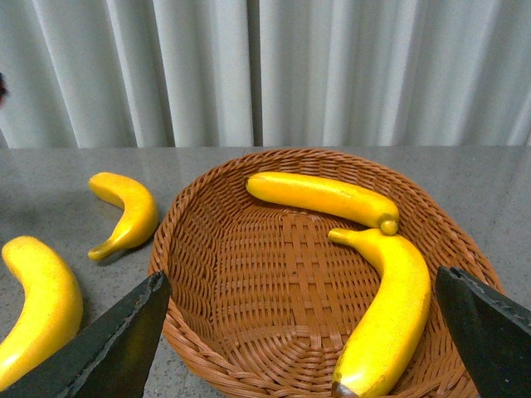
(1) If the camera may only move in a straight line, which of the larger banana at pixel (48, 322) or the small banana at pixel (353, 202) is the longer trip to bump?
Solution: the small banana
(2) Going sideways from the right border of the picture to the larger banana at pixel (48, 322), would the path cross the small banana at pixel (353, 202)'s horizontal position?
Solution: yes
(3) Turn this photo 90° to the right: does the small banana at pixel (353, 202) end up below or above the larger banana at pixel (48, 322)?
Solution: below
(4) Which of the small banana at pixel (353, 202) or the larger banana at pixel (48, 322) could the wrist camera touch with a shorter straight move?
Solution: the larger banana
